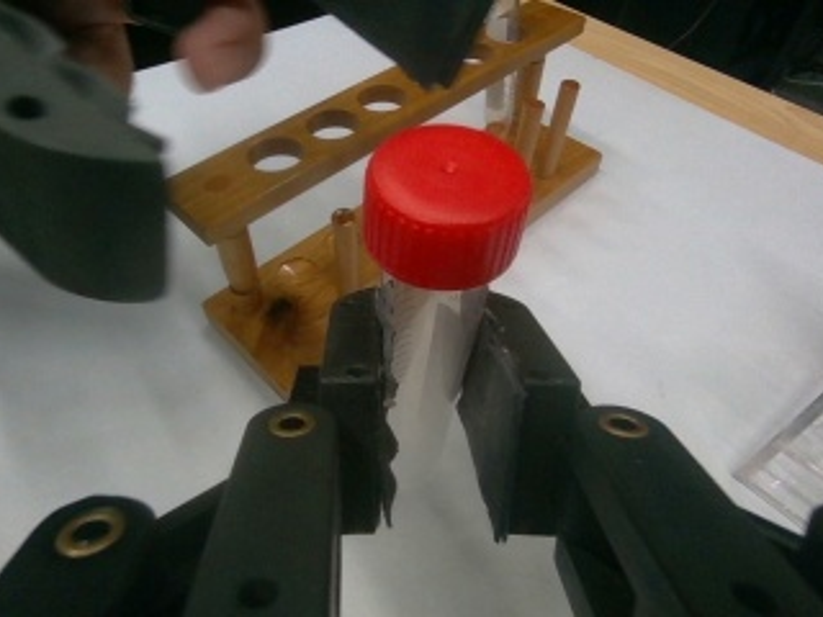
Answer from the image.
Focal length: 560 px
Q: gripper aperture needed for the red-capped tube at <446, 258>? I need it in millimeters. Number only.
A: 17
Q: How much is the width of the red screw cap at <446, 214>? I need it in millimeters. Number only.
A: 17
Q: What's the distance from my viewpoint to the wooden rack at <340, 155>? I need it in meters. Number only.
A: 0.221
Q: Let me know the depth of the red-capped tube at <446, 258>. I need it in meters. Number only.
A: 0.057
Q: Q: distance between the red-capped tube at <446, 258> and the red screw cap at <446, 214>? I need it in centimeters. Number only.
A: 0.5
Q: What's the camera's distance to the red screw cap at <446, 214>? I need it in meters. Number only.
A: 0.053
